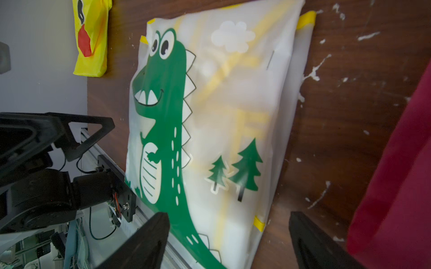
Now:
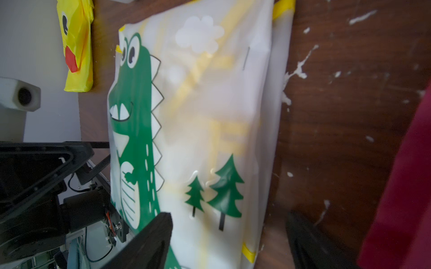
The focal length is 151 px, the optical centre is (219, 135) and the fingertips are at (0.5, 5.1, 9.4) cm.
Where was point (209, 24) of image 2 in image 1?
[242, 29]
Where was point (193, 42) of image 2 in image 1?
[227, 42]
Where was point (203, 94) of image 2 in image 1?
[231, 87]
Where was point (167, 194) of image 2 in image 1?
[192, 170]
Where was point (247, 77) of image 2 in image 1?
[270, 75]
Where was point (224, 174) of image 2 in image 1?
[246, 154]
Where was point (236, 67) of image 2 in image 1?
[261, 67]
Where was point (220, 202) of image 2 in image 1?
[240, 178]
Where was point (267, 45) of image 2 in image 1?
[289, 51]
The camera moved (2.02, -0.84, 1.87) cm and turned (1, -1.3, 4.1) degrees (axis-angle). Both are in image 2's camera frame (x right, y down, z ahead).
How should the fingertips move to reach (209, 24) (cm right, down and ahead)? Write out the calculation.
Match in image 1: (242, 29)
Lens distortion: small
With the camera's turn undone = (242, 29) rotated by (-1, 1.3, -4.1) degrees = (238, 31)
Shift in x = 238 - 209 = 29 px
Pixels from centre = 238 - 219 = 19 px
Depth = (focal length * move right - pixels from centre * move ahead) / shift = (151 * 2.02 - 19 * 1.87) / 29 = (305.02 - 35.53) / 29 = 269.49 / 29 = 9.3 cm
Right of the camera ≈ -0.6 cm
Down from the camera ≈ -6.4 cm
From the fingertips = (right, down, depth) - fingertips = (-0.6, -6.4, 9.3) - (0.5, 5.1, 9.4) = (-1.1, -11.5, -0.1) cm
Between the fingers? no
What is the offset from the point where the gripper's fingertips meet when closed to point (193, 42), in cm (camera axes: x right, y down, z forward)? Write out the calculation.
Match in image 1: (227, 42)
Lens distortion: small
With the camera's turn undone = (227, 42) rotated by (-1, 1.3, -4.1) degrees = (224, 45)
Shift in x = 224 - 193 = 31 px
Pixels from centre = 224 - 219 = 5 px
Depth = (focal length * move right - pixels from centre * move ahead) / shift = (151 * 2.02 - 5 * 1.87) / 31 = (305.02 - 9.35) / 31 = 295.67 / 31 = 9.5 cm
Right of the camera ≈ -1.6 cm
Down from the camera ≈ -5.5 cm
From the fingertips = (right, down, depth) - fingertips = (-1.6, -5.5, 9.5) - (0.5, 5.1, 9.4) = (-2.1, -10.6, 0.1) cm
Between the fingers? no
